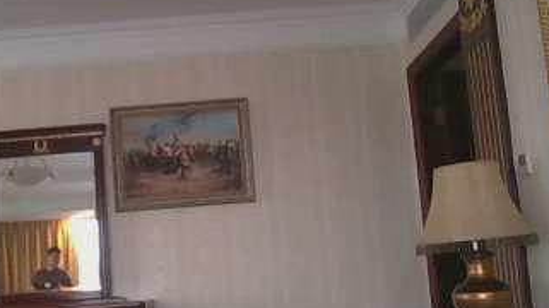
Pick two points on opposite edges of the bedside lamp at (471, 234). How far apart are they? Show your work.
Actual size ~ 56.0 cm
Endpoints: (437, 168), (510, 307)
Size in pixels = sqrt((510 - 437)**2 + (307 - 168)**2) = 157 px
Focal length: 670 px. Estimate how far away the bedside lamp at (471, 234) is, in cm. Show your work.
Depth = focal length * actual size / size in pixels = 670 * 56.0 / 157 = 239.0 cm
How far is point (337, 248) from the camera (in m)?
3.661
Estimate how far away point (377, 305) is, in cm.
361.4
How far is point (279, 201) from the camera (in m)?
3.703
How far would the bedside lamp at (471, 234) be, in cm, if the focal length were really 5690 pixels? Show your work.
Depth = focal length * actual size / size in pixels = 5690 * 56.0 / 157 = 2029.6 cm
